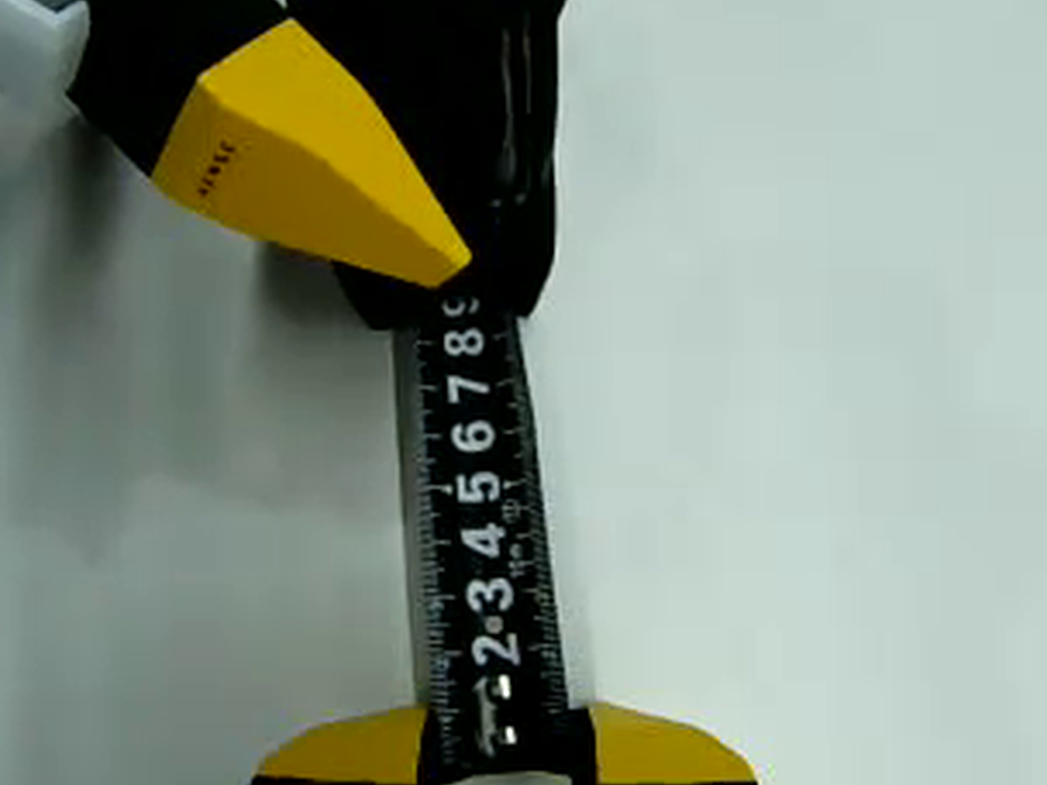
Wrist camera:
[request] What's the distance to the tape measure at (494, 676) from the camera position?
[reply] 10.9 cm
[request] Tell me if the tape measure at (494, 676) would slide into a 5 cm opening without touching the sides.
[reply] yes
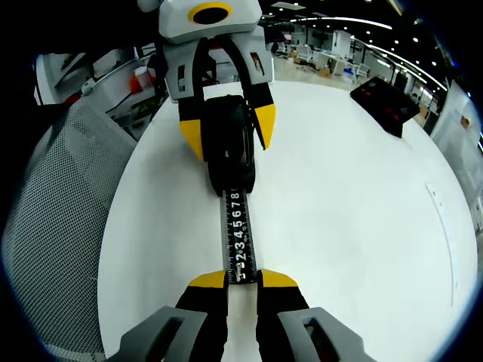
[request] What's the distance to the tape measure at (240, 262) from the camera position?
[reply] 11.7 cm
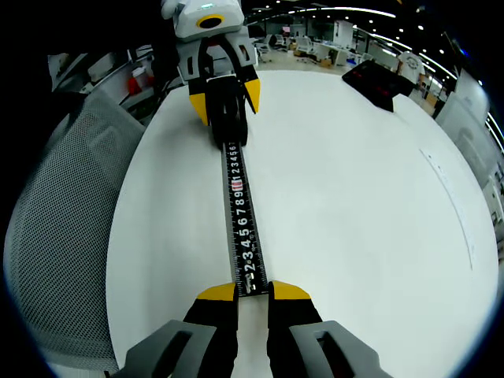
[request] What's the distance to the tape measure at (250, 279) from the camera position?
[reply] 11.5 cm
